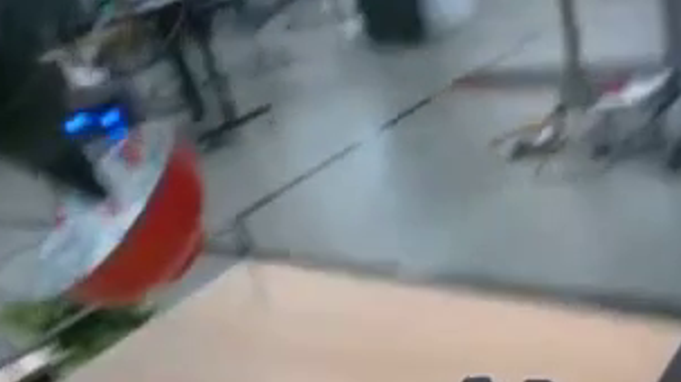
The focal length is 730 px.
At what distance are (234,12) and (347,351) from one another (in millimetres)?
5514

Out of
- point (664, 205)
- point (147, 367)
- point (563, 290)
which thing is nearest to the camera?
point (147, 367)

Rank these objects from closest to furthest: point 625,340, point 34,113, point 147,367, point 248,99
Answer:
point 625,340 < point 34,113 < point 147,367 < point 248,99

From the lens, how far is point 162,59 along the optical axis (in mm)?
5287

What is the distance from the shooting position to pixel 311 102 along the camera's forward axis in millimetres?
5429

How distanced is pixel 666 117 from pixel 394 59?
9.351 feet

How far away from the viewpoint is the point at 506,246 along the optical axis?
8.967ft

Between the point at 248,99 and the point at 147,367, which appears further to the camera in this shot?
the point at 248,99

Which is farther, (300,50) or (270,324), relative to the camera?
(300,50)

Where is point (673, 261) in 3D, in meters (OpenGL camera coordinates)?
(1.088, -0.226, -2.273)

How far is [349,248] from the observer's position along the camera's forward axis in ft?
10.260

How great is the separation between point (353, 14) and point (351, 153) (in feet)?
5.608

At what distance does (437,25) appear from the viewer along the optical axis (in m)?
5.432

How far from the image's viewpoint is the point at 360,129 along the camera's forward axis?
4.670 meters

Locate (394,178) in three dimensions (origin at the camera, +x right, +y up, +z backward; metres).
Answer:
(0.282, 0.058, -3.758)

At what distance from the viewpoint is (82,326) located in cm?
72.9

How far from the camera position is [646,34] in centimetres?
356.9

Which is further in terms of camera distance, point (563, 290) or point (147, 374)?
point (563, 290)

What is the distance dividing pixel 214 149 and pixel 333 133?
92.8cm

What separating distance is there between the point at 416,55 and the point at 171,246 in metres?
5.437

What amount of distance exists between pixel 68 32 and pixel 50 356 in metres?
0.358

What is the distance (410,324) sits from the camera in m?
0.448

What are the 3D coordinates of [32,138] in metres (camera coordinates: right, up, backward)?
(-0.177, 0.029, -0.458)
